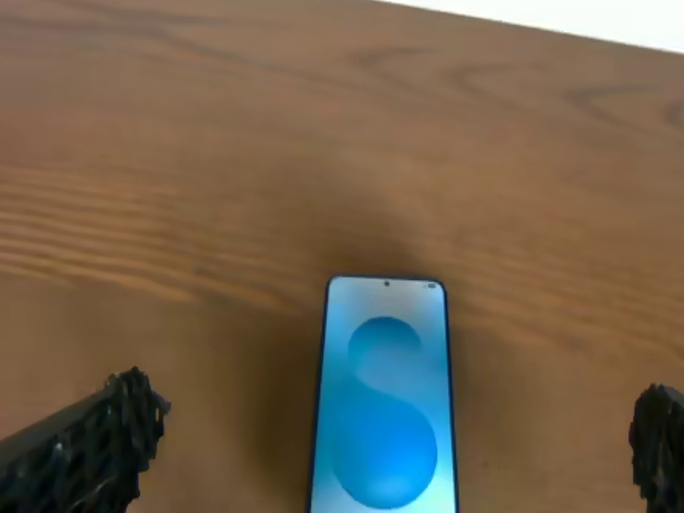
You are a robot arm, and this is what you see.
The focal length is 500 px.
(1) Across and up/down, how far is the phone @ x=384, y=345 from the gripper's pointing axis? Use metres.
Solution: Go 0.006 metres to the left and 0.114 metres down.
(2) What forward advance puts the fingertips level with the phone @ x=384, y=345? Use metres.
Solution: 0.164 metres in the pointing direction.
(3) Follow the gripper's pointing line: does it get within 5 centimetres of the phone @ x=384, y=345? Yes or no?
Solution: No.
